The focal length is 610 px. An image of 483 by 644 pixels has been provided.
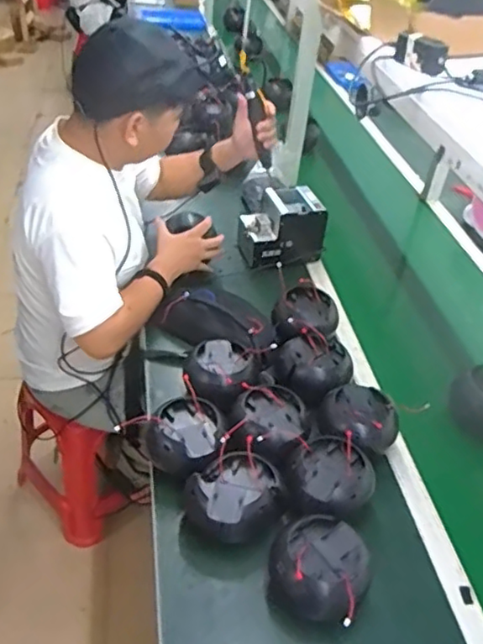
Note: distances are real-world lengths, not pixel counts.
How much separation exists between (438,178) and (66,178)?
41.11 inches

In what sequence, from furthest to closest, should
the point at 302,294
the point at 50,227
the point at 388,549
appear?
the point at 302,294 → the point at 50,227 → the point at 388,549

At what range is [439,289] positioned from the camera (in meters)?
1.79

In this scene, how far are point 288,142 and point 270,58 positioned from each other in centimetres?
126.6

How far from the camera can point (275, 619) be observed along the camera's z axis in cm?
80.5

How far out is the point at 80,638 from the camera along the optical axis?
1.40 meters

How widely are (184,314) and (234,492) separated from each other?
1.471 feet

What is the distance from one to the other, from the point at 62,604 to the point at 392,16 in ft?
4.92

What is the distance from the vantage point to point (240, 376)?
3.366ft

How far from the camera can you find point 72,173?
3.674ft

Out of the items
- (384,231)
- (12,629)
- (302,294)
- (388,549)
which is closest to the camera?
(388,549)

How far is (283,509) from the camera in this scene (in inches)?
34.77

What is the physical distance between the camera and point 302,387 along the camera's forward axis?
1061 mm

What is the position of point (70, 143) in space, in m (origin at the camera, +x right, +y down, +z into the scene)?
(-0.319, -0.334, 1.133)

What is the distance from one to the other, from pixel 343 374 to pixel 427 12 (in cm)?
66.1

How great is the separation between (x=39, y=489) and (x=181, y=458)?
0.95 meters

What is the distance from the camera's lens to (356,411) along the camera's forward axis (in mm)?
995

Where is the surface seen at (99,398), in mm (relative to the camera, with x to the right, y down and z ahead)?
(-312, 168, 1326)

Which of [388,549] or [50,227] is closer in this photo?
[388,549]

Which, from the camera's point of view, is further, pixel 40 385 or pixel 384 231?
pixel 384 231

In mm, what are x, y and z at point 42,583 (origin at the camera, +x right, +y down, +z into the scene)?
(-500, 656, 1502)

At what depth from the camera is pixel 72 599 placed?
1472mm

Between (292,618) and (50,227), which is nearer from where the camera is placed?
(292,618)
